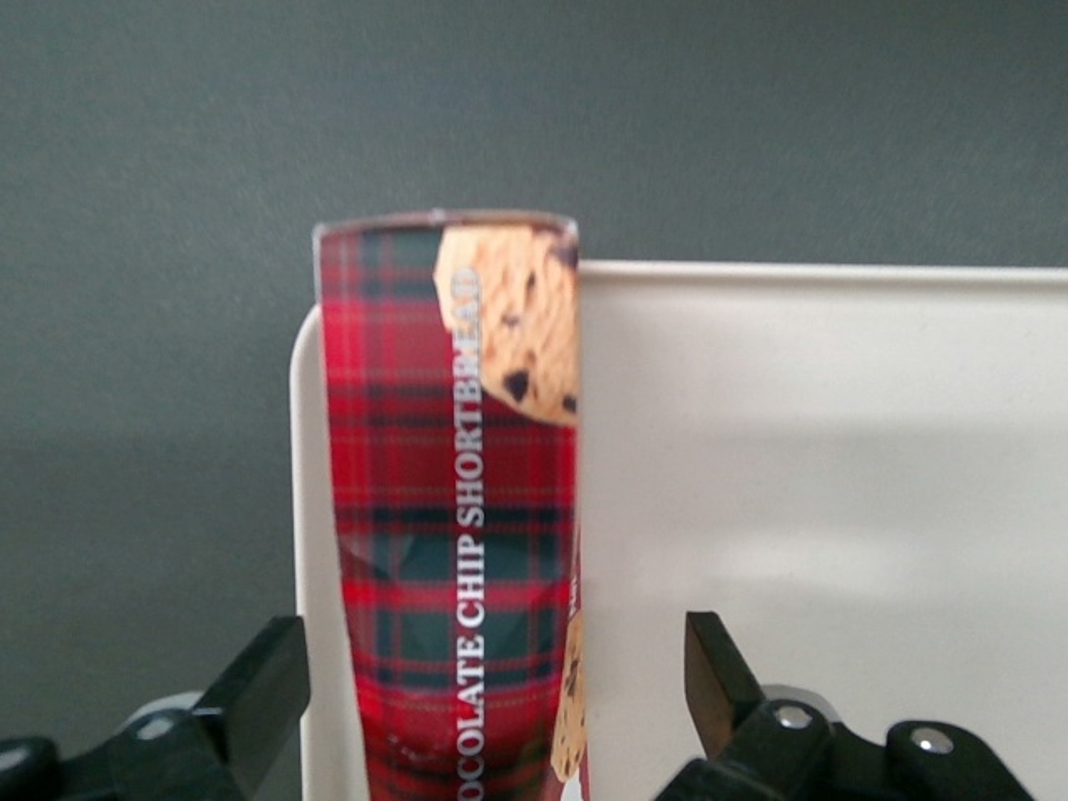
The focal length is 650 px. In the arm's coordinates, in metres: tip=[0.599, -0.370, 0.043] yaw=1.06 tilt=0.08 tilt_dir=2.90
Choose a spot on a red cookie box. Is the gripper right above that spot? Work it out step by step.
Red cookie box: at (453, 501)
Spot straight below the gripper: (490, 616)
Gap right in the image: about -0.003 m
Gap up in the image: about 0.040 m
Image right, in the arm's axes = (cos(yaw), sin(yaw)) = (cos(1.06), sin(1.06)) = (0.489, 0.872)
Image up, in the arm's axes = (-sin(yaw), cos(yaw)) = (-0.872, 0.489)
Move = gap right * image right + gap up * image up = -0.003 * (0.489, 0.872) + 0.040 * (-0.872, 0.489) = (-0.036, 0.017) m
Goal = tip + move = (0.599, -0.370) + (-0.036, 0.017) = (0.563, -0.353) m
Length of the move = sqrt((-0.036)^2 + 0.017^2) = 0.040 m
Lined up (within 0.02 m)? 0.040 >= 0.02, so no
